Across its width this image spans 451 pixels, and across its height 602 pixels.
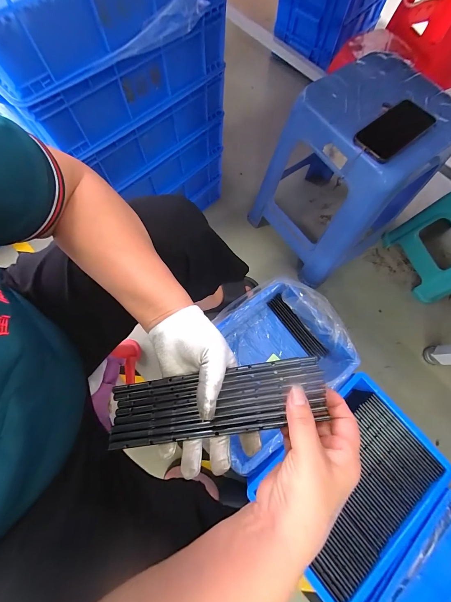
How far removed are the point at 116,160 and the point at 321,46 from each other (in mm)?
1009

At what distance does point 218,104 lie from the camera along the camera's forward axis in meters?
0.58

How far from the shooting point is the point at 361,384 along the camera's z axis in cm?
65.2

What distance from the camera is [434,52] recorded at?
0.85 meters

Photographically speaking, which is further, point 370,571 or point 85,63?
point 370,571

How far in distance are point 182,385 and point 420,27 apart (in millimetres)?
1657

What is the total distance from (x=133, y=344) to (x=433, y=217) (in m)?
0.93

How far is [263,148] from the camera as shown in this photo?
3.101 ft

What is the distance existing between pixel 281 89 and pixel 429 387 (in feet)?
4.17

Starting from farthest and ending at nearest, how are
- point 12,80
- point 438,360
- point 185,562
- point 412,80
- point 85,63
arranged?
point 438,360, point 412,80, point 85,63, point 12,80, point 185,562

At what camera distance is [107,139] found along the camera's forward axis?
0.46m

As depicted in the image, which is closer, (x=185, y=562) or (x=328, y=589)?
(x=185, y=562)

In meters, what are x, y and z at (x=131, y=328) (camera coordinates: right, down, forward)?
(-0.168, 0.048, 0.462)

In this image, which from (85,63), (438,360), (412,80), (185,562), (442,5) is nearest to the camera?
(185,562)

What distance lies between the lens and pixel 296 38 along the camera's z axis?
0.94 metres

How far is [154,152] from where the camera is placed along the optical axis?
550mm

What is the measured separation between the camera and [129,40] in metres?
0.36

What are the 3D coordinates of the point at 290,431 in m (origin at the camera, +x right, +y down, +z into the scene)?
(0.057, 0.112, 0.219)

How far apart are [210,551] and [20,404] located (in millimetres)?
197

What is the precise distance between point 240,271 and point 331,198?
0.58m

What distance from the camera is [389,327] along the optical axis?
791mm

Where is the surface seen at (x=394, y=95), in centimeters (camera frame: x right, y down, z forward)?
(34.4, -41.7, 48.4)

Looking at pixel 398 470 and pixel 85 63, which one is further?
pixel 398 470
